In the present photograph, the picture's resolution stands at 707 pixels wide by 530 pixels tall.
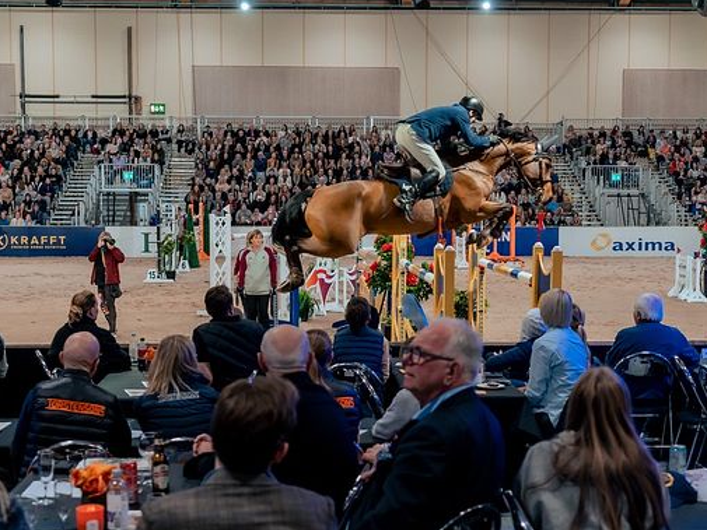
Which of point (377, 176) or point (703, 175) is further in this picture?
point (703, 175)

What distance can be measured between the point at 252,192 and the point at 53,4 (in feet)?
21.3

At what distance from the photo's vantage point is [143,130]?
32.2 meters

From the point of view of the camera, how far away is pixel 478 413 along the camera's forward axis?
11.6 ft

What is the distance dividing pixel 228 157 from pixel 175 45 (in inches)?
202

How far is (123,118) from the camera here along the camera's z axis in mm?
33927

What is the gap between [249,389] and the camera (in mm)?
2832

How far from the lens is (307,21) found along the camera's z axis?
34.3m

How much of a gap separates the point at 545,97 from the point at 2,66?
15635 mm

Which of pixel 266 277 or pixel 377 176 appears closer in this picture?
pixel 377 176

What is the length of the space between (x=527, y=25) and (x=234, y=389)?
3273 cm

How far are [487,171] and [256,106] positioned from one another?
80.7ft

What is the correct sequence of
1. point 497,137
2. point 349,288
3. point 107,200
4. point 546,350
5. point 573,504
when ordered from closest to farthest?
1. point 573,504
2. point 546,350
3. point 497,137
4. point 349,288
5. point 107,200

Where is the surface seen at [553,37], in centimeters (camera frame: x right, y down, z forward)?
(581, -663, 3431)

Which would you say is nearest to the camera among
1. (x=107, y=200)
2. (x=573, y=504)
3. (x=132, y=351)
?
(x=573, y=504)

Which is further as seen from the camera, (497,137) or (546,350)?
(497,137)

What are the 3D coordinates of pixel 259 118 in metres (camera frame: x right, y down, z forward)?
(-2.60, -4.09, 33.25)

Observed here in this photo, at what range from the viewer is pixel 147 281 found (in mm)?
21517

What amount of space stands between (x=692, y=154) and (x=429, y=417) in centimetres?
3030

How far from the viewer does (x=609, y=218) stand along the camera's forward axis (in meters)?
30.9

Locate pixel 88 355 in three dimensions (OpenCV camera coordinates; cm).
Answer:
(-119, 41, 540)

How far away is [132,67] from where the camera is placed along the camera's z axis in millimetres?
34234

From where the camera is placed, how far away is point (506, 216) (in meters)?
10.8
